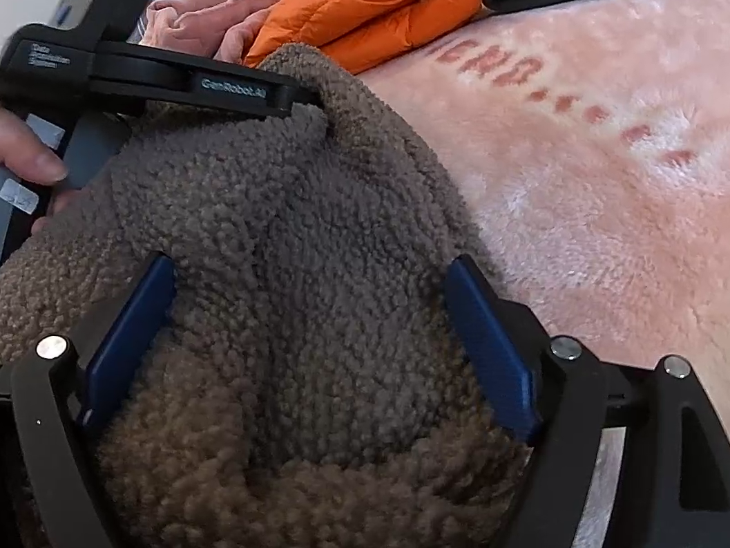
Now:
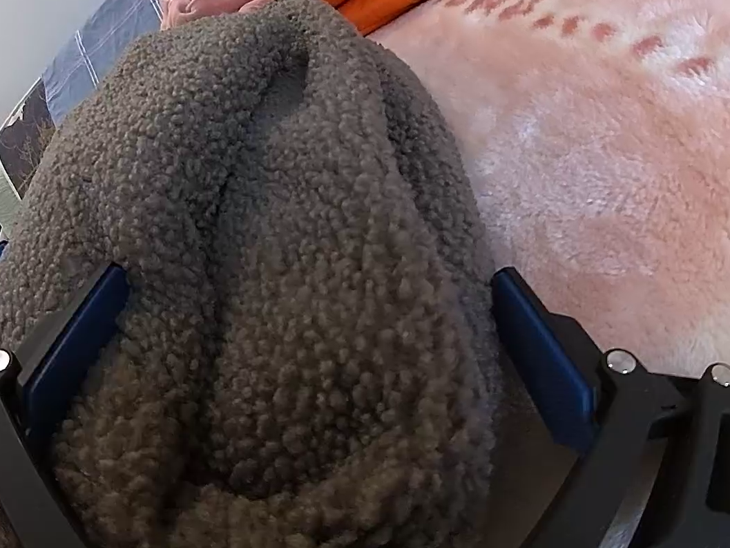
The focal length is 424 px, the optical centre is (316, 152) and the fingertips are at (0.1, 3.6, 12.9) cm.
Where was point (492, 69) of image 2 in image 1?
[483, 135]
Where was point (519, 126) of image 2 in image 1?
[508, 196]
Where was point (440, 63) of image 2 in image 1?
[429, 122]
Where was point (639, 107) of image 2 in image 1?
[623, 190]
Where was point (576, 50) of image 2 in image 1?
[567, 128]
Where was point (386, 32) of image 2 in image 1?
[374, 78]
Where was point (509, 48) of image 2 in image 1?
[501, 117]
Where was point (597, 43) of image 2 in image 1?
[589, 124]
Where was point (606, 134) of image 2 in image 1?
[590, 212]
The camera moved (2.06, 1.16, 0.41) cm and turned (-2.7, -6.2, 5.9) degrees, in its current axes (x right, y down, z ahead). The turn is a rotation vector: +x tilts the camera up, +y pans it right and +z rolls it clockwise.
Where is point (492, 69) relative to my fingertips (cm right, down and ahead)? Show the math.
Match in image 1: (483, 135)
Lens distortion: large, but it has little effect on this depth
Corrected for the turn = (483, 135) rotated by (2.7, 6.2, -5.9) degrees = (535, 93)
Disparity in x = 535 - 492 = 43 px
Pixels from centre = 535 - 316 = 219 px
Depth = (focal length * move right - pixels from centre * move ahead) / disparity = (424 * 2.06 - 219 * 0.41) / 43 = (873.44 - 89.79) / 43 = 783.65 / 43 = 18.2 cm
Right of the camera ≈ 8.2 cm
Down from the camera ≈ -3.8 cm
From the fingertips = (right, down, depth) - fingertips = (8.2, -3.8, 18.2) - (0.1, 3.6, 12.9) = (8.1, -7.4, 5.3) cm
Would closing now pinch that exact spot? no
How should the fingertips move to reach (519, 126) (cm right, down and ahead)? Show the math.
Match in image 1: (508, 196)
Lens distortion: large, but it has little effect on this depth
Corrected for the turn = (508, 196) rotated by (2.7, 6.2, -5.9) degrees = (568, 154)
Disparity in x = 568 - 519 = 49 px
Pixels from centre = 568 - 316 = 252 px
Depth = (focal length * move right - pixels from centre * move ahead) / disparity = (424 * 2.06 - 252 * 0.41) / 49 = (873.44 - 103.32) / 49 = 770.12 / 49 = 15.7 cm
Right of the camera ≈ 8.2 cm
Down from the camera ≈ -1.0 cm
From the fingertips = (right, down, depth) - fingertips = (8.2, -1.0, 15.7) - (0.1, 3.6, 12.9) = (8.1, -4.6, 2.8) cm
Would closing now pinch that exact spot? no
